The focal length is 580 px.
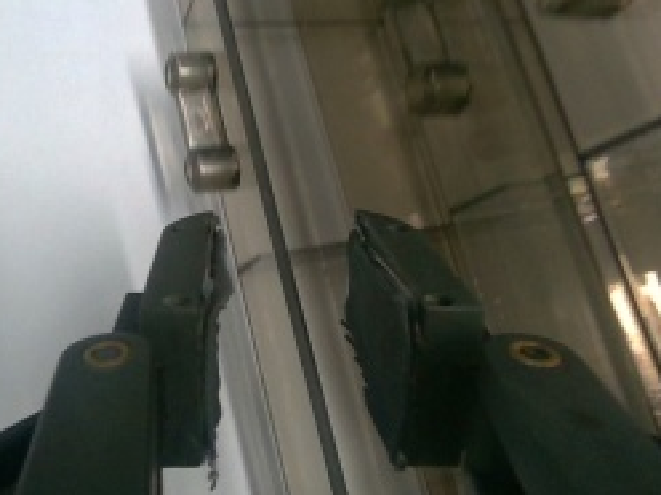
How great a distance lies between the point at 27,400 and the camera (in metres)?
0.124

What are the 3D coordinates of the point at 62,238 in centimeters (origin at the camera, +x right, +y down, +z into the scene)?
(-6.6, -0.2, 13.5)

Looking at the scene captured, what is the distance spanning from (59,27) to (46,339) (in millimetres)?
84

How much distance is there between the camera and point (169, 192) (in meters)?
0.147

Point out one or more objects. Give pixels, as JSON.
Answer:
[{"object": "small metal hinge", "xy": [201, 121]}]

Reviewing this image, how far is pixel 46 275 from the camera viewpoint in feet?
0.430

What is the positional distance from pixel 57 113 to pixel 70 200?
24 mm

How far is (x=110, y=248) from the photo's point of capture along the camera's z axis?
13.9 cm

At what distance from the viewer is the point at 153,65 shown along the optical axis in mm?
155

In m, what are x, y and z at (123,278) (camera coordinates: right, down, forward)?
(-0.051, 0.008, 0.139)

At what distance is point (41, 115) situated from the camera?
139mm

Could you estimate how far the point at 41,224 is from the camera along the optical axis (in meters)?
0.133

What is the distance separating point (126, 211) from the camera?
14.3 cm
